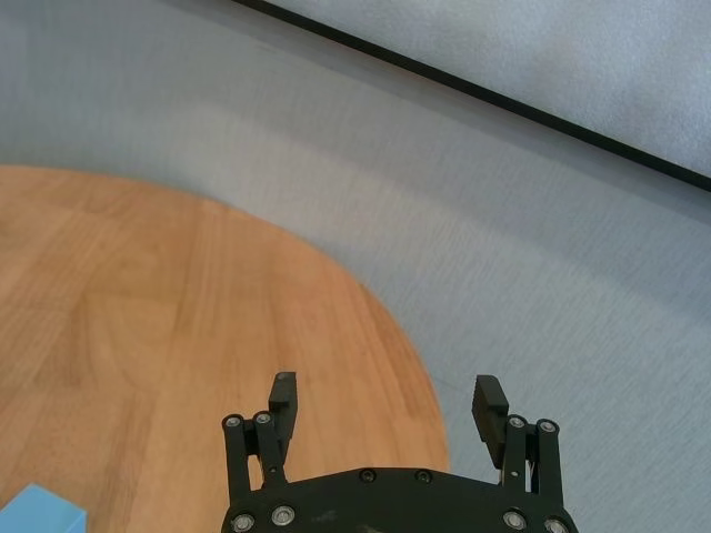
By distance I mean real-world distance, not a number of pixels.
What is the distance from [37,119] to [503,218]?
662 millimetres

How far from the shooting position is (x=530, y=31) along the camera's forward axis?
0.41 meters

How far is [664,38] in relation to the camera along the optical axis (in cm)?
38.3

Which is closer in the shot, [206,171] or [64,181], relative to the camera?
[64,181]

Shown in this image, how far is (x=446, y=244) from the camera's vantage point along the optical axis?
537 mm

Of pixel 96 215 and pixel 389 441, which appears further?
pixel 96 215

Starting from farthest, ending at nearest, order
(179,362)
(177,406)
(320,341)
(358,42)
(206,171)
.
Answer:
1. (206,171)
2. (358,42)
3. (320,341)
4. (179,362)
5. (177,406)

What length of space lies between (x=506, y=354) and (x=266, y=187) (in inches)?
15.06

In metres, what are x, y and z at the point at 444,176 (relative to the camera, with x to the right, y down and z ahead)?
(0.103, -0.107, 0.506)

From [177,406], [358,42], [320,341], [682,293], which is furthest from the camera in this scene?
[682,293]

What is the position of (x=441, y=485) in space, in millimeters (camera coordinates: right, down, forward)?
(22, 55, 110)

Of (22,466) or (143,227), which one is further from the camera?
(143,227)

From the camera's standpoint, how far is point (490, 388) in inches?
6.11

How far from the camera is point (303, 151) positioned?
54.1cm

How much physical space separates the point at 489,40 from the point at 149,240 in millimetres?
398

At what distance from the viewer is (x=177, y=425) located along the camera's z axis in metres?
0.29

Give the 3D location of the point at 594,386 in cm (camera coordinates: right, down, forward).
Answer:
(30.5, 15.0, 55.4)

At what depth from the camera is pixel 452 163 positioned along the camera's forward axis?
0.50 meters

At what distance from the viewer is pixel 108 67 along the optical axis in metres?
0.57

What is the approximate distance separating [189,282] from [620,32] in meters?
0.46

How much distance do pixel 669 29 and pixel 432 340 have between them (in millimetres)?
409

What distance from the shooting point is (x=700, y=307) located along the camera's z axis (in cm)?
48.2

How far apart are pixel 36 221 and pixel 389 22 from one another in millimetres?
400
